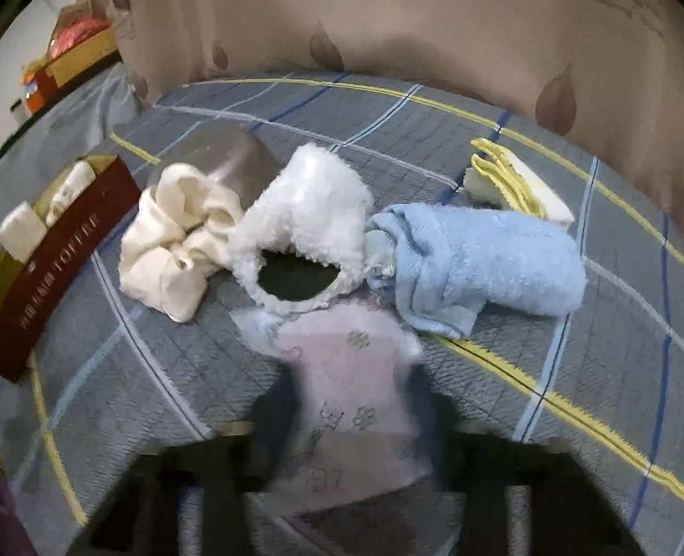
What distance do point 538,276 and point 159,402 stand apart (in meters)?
0.187

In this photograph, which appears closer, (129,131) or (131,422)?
(131,422)

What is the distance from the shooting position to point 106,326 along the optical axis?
0.144 m

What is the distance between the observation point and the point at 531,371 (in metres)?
0.112

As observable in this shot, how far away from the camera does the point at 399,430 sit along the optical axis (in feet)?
0.334

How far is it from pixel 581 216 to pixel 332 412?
22.4 cm

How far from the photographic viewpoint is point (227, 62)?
0.419 metres

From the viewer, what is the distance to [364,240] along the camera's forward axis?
122 millimetres

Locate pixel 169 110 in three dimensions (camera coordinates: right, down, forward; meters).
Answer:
(-0.304, -0.298, 0.386)

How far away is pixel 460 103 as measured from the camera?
24.9cm

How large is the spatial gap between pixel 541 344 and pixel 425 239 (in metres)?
0.086

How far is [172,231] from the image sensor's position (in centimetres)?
13.5

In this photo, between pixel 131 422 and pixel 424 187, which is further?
pixel 424 187

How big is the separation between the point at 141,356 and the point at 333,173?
139mm

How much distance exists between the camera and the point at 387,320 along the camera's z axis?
0.126 metres

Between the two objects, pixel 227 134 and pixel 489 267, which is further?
pixel 227 134

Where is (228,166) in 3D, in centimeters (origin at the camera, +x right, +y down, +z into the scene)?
(-6.9, -6.8, 15.9)
